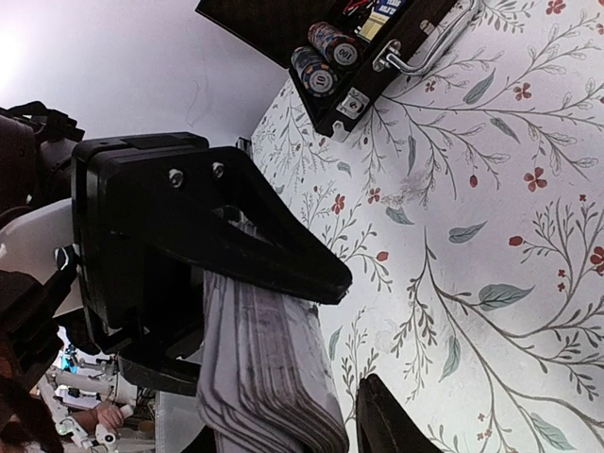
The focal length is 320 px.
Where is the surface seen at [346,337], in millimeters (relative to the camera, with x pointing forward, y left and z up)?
(230, -33, -85)

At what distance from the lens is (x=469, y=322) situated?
0.154m

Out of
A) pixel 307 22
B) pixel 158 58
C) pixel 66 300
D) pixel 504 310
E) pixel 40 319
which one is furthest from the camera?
pixel 158 58

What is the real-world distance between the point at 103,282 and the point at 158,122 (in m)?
0.614

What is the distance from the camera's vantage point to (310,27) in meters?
0.389

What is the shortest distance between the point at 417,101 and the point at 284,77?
41.3 centimetres

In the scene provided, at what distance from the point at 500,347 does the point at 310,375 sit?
4.91 inches

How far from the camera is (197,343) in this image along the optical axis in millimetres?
144

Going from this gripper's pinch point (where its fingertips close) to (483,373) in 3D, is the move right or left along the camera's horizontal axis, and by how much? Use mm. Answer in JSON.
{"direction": "right", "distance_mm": 92}

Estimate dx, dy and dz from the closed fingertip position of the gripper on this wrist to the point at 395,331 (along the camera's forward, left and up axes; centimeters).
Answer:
(10.1, -5.8, -1.7)

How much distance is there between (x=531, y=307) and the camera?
12.6 centimetres

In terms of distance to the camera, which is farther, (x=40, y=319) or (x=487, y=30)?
(x=487, y=30)

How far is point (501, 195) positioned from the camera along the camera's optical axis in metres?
0.159

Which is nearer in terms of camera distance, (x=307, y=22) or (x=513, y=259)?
(x=513, y=259)

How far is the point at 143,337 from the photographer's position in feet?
0.417

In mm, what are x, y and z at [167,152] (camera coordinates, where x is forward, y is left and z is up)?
(101, 46, 24)

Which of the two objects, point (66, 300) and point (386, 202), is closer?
point (66, 300)

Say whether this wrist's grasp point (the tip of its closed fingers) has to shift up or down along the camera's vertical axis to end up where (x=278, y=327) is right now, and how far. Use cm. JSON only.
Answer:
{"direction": "up", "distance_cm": 2.8}

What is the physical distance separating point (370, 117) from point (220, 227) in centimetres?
24.5

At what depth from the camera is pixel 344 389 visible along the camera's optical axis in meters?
0.212

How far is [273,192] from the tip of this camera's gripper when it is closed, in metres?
0.071

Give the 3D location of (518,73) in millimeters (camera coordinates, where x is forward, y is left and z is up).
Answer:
(163, -141, 99)

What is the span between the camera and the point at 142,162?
89 millimetres

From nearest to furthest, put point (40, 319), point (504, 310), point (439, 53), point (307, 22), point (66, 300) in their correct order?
1. point (40, 319)
2. point (66, 300)
3. point (504, 310)
4. point (439, 53)
5. point (307, 22)

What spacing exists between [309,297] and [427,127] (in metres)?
0.189

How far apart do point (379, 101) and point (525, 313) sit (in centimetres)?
22.9

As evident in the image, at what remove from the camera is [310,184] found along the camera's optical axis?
1.143 ft
